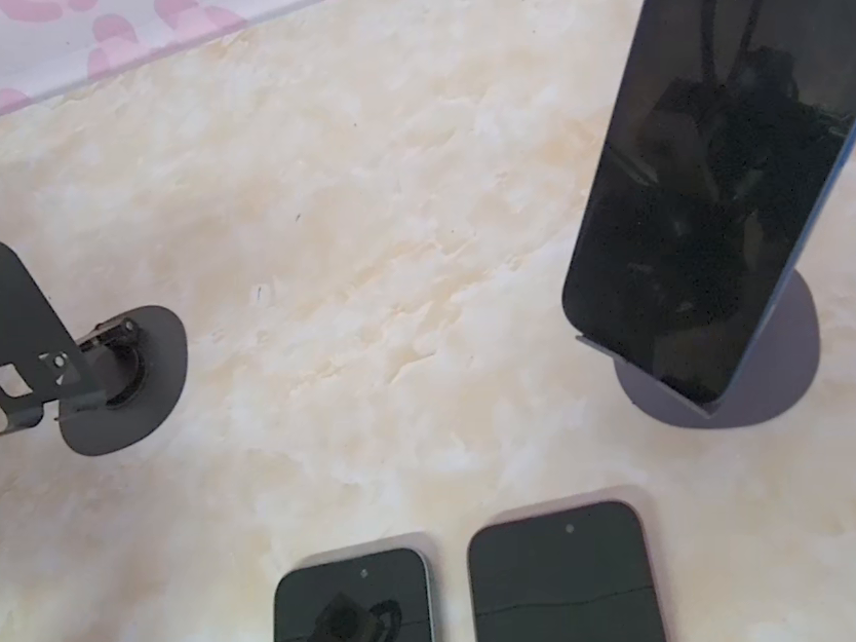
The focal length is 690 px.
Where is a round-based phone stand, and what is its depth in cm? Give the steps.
Pixel: (138, 345)
Edge pixels: (106, 453), (148, 306)
Size in pixels = sqrt((148 - 106)^2 + (453 - 306)^2) = 153 px
Physical size: about 8.2 cm
Distance = focal length * physical size / size in pixels = 690 * 8.2 / 153 = 37.0 cm
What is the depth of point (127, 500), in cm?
35.1
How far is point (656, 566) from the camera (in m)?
0.267
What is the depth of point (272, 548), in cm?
31.7
